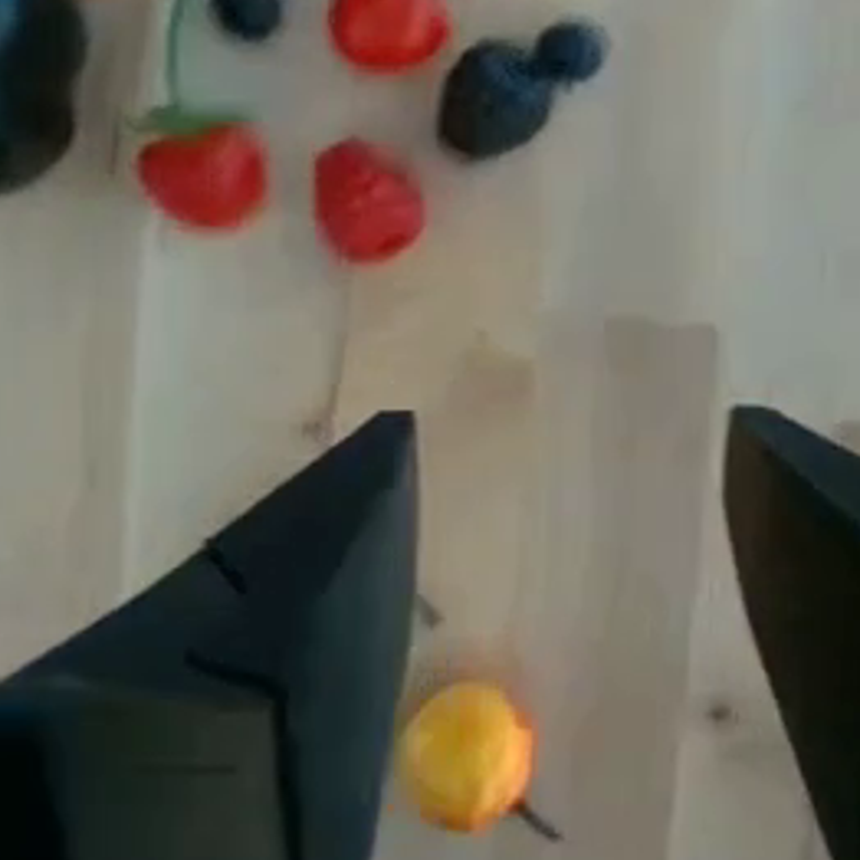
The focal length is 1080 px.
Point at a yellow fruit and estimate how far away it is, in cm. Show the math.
Position in the image: (467, 750)
Edges: (428, 699), (507, 816)
Span in pixels = sqrt((507 - 428)^2 + (816 - 699)^2) = 141 px
Actual span ≈ 3.1 cm
Depth = focal length * actual span / span in pixels = 1080 * 3.1 / 141 = 23.7 cm
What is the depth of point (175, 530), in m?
0.244
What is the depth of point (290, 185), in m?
0.240
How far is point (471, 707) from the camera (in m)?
0.240
